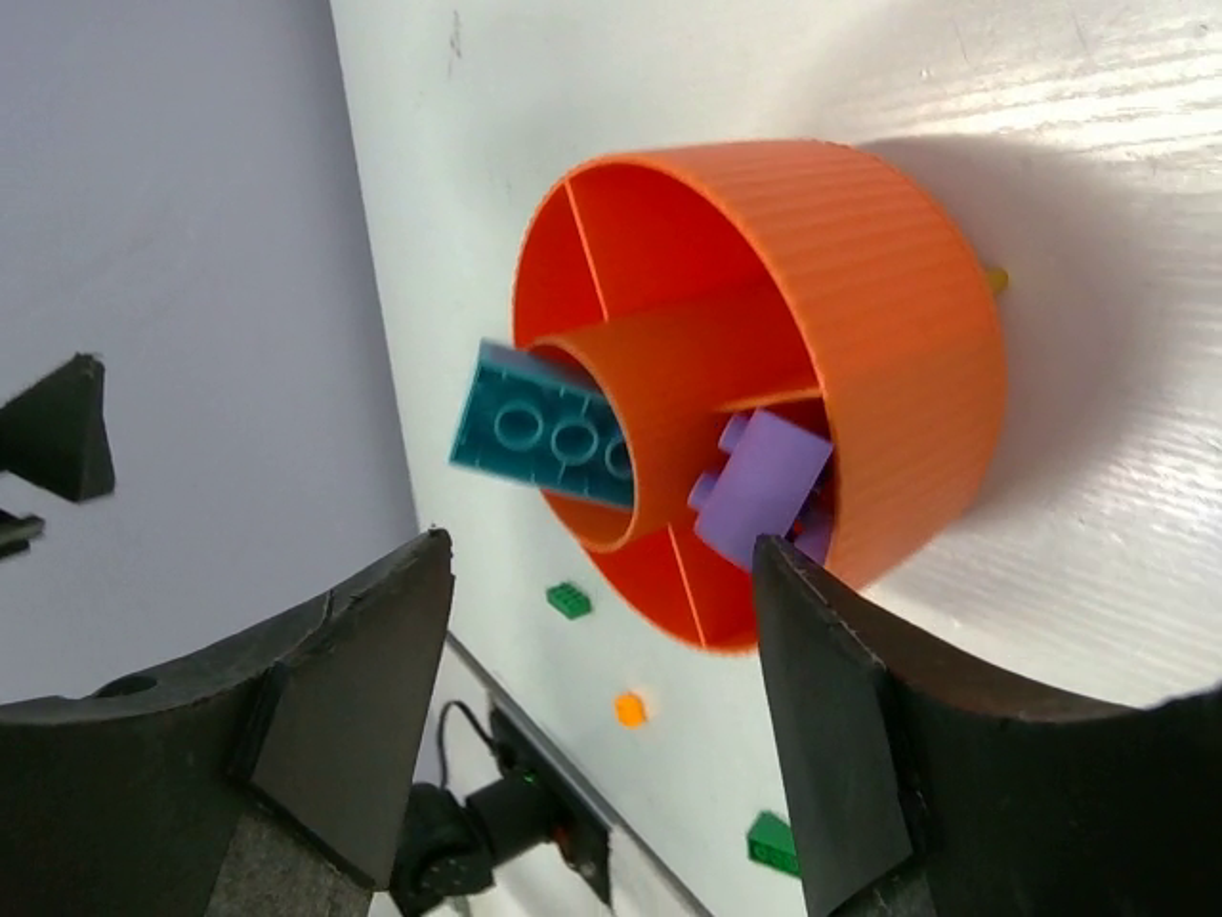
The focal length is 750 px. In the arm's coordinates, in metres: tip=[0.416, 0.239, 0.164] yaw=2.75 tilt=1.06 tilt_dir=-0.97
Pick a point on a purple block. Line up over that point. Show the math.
Purple block: pixel (764, 478)
Going straight down, the gripper lands at: (731, 505)
Offset right in the picture ~ 0.006 m
Offset up in the picture ~ 0.008 m
Picture right, in the arm's axes = (cos(yaw), sin(yaw)) = (cos(2.75), sin(2.75)) = (-0.924, 0.382)
Picture up, in the arm's axes = (-sin(yaw), cos(yaw)) = (-0.382, -0.924)
Move = offset right * picture right + offset up * picture up = 0.006 * (-0.924, 0.382) + 0.008 * (-0.382, -0.924) = (-0.009, -0.005) m
Goal = tip + move = (0.416, 0.239) + (-0.009, -0.005) = (0.407, 0.234) m
Distance to move = sqrt((-0.009)**2 + (-0.005)**2) = 0.010 m
Lined up before moving (within 0.02 m)? 0.010 < 0.02, so yes
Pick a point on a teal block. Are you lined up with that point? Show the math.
Teal block: pixel (545, 436)
Going straight down, the gripper lands at: (731, 505)
Offset right in the picture ~ -0.064 m
Offset up in the picture ~ 0.000 m
Picture right, in the arm's axes = (cos(yaw), sin(yaw)) = (cos(2.75), sin(2.75)) = (-0.924, 0.382)
Picture up, in the arm's axes = (-sin(yaw), cos(yaw)) = (-0.382, -0.924)
Move = offset right * picture right + offset up * picture up = -0.064 * (-0.924, 0.382) + 0.000 * (-0.382, -0.924) = (0.059, -0.024) m
Goal = tip + move = (0.416, 0.239) + (0.059, -0.024) = (0.475, 0.215) m
Distance to move = sqrt(0.059**2 + (-0.024)**2) = 0.064 m
Lined up (within 0.02 m)? 0.064 >= 0.02, so no
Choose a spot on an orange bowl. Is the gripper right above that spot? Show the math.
Orange bowl: pixel (898, 344)
Going straight down, the gripper lands at: (731, 505)
Offset right in the picture ~ 0.005 m
Offset up in the picture ~ 0.031 m
Picture right, in the arm's axes = (cos(yaw), sin(yaw)) = (cos(2.75), sin(2.75)) = (-0.924, 0.382)
Picture up, in the arm's axes = (-sin(yaw), cos(yaw)) = (-0.382, -0.924)
Move = offset right * picture right + offset up * picture up = 0.005 * (-0.924, 0.382) + 0.031 * (-0.382, -0.924) = (-0.016, -0.027) m
Goal = tip + move = (0.416, 0.239) + (-0.016, -0.027) = (0.400, 0.212) m
Distance to move = sqrt((-0.016)**2 + (-0.027)**2) = 0.031 m
Lined up (within 0.02 m)? 0.031 >= 0.02, so no
